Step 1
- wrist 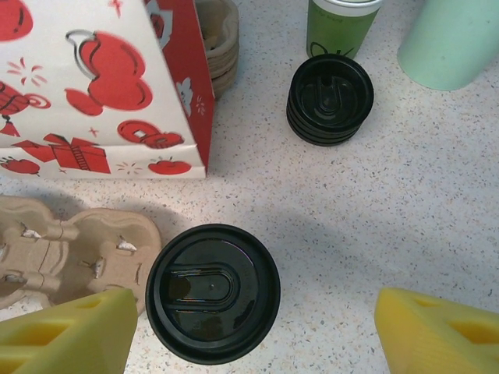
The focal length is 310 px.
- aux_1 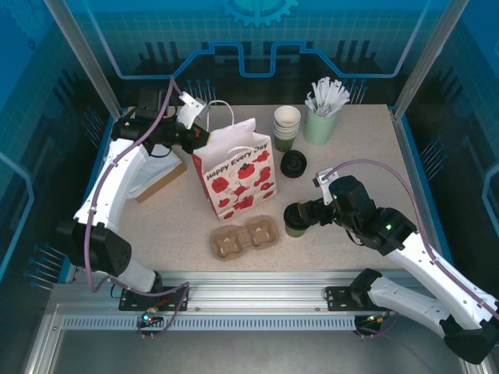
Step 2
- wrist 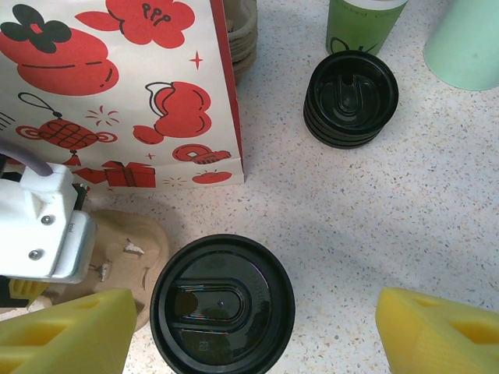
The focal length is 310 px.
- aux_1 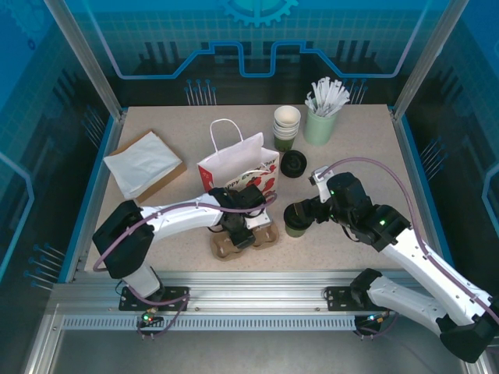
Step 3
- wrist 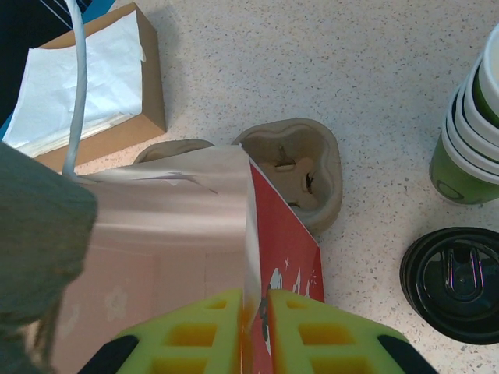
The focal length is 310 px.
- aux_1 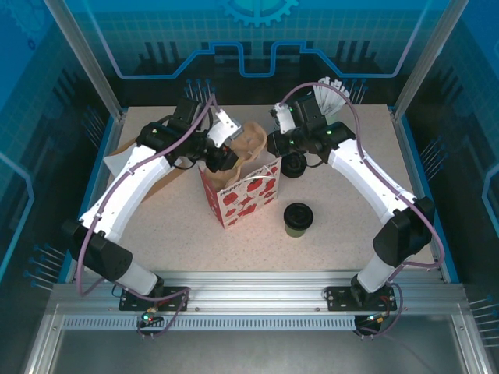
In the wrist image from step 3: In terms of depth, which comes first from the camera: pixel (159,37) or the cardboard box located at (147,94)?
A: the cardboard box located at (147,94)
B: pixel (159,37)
A
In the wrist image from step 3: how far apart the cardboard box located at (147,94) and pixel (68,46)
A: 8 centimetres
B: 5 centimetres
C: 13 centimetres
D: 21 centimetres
D
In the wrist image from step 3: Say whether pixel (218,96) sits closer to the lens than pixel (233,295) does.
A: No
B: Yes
A
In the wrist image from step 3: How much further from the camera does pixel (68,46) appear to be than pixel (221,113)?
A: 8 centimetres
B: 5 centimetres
A
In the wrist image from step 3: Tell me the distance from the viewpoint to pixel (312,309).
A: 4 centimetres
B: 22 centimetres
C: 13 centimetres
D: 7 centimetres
D
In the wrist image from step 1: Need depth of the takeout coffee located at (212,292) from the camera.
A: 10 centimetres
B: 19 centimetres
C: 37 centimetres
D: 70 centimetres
B
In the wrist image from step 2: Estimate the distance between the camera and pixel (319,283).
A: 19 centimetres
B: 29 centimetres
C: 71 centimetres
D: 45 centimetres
B
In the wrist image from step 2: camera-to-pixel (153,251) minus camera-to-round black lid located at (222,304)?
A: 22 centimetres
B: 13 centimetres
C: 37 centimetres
B
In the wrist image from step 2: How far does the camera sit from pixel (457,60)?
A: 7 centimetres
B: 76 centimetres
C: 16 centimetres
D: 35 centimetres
D
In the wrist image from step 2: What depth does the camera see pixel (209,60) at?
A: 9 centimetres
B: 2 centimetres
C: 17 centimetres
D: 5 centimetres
C
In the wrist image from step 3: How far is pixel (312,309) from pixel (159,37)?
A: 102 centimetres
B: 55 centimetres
B
